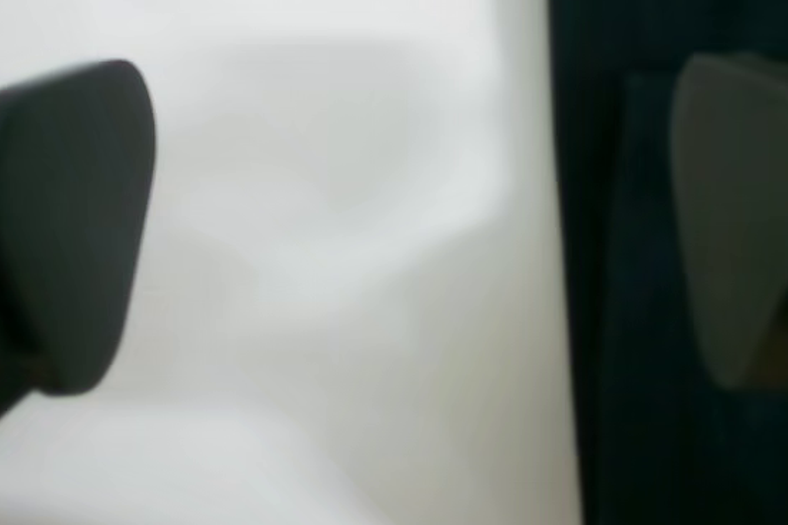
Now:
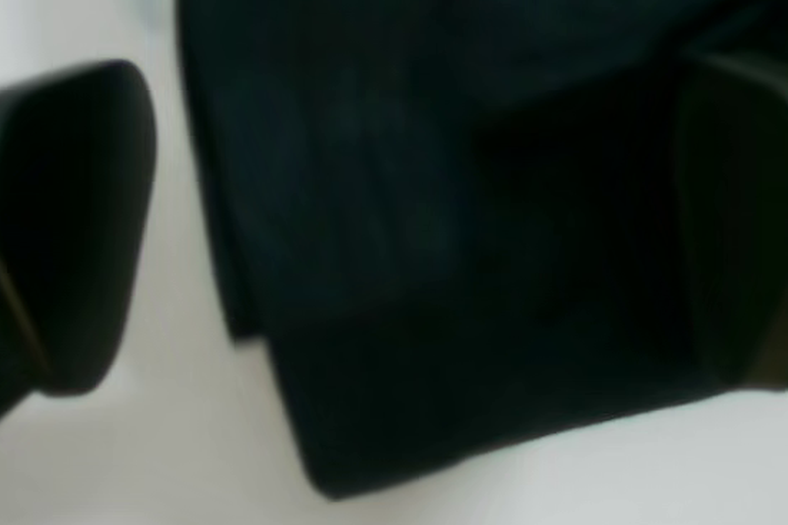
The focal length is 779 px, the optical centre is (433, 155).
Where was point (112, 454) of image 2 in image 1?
[408, 434]
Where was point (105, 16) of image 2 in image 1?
[504, 104]
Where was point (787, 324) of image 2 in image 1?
on the gripper
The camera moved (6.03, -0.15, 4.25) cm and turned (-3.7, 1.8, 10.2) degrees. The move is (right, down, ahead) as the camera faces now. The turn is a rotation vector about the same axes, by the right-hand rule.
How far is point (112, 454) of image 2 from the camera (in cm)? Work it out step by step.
In image 1: (408, 434)
Lens distortion: small
Without the rotation = (408, 434) rotated by (3.7, -1.8, -10.2) degrees = (429, 381)
Shift in x = 429 - 112 = 317 px
Pixels from centre = 429 - 433 = -4 px
Depth = (focal length × move right - pixels from centre × move ahead) / shift = (779 × 6.03 - (-4) × 4.25) / 317 = (4697.37 - (-17)) / 317 = 4714.37 / 317 = 14.9 cm
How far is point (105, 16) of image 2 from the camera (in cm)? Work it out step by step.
In image 1: (504, 104)
Lens distortion: small
Without the rotation = (504, 104) rotated by (3.7, -1.8, -10.2) degrees = (465, 44)
Shift in x = 465 - 105 = 360 px
Pixels from centre = 465 - 433 = 32 px
Depth = (focal length × move right - pixels from centre × move ahead) / shift = (779 × 6.03 - 32 × 4.25) / 360 = (4697.37 - 136) / 360 = 4561.37 / 360 = 12.7 cm
